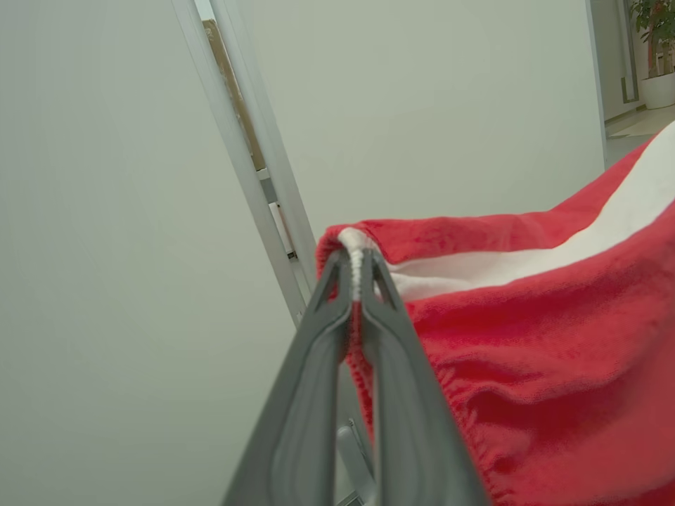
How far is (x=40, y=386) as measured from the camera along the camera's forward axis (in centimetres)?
48.7

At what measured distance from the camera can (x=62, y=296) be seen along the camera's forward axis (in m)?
0.482

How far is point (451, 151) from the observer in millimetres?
704

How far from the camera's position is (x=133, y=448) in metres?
0.549

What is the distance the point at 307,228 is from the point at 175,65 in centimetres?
31.8

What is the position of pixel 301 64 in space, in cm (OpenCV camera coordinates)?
(-6.0, -31.5, 55.9)

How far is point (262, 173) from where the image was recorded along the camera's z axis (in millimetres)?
568

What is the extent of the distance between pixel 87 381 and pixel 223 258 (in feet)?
0.872

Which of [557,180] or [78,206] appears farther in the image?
[557,180]

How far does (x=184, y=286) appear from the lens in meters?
0.546

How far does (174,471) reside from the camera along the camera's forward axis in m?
0.580

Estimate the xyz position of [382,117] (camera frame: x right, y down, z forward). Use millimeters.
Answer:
(84, -255, 630)

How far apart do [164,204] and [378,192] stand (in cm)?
36.6

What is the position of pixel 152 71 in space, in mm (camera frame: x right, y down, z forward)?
(-266, -262, 482)

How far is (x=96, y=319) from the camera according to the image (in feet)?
1.653

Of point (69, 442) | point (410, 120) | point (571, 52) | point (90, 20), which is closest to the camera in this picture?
point (90, 20)

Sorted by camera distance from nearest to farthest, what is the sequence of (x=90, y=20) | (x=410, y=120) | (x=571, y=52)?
(x=90, y=20) < (x=410, y=120) < (x=571, y=52)

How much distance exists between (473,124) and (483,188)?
0.140 m

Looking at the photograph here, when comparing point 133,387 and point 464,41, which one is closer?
point 133,387

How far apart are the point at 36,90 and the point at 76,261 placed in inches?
9.14

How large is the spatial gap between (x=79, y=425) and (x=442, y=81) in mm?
867

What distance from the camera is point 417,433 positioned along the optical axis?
0.057 metres

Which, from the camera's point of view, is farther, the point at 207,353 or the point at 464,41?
the point at 464,41
